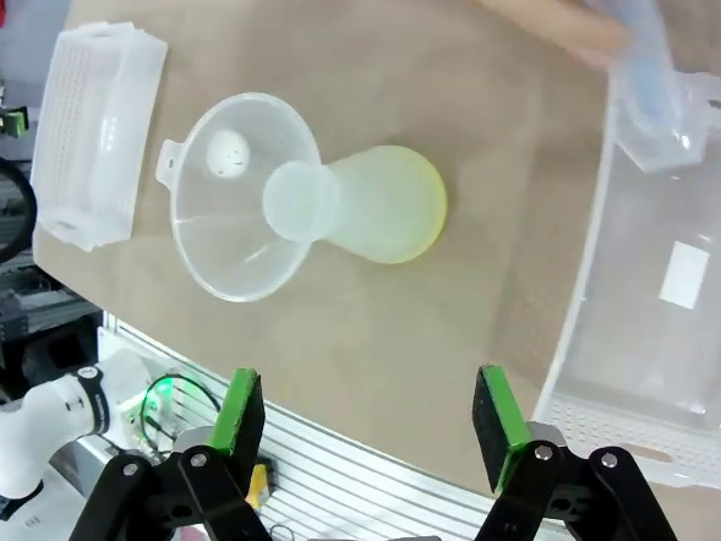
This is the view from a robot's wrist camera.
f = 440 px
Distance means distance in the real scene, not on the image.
**Question:** How far does the spot at (593,372) sit from the spot at (258,323)?
**Answer:** 34.4 cm.

**Question:** How far does the spot at (21,59) sit from the spot at (143,63)?
**Answer:** 310.2 cm.

**Question:** How far does the spot at (17,98) sit from the spot at (124,535)?
**Answer:** 348.6 cm.

**Question:** In this image, which is closer: the spot at (17,98) or the spot at (143,63)?
**Answer:** The spot at (143,63).

**Question:** Depth reading at the spot at (666,45)?
**Answer:** 28.3 cm.

**Question:** Taking the spot at (124,535) as the reference, how far behind it is the spot at (258,323) in depth?
**Answer:** 39.9 cm.

**Question:** So which is further, the spot at (593,372) or the spot at (21,59)?
**Answer:** The spot at (21,59).

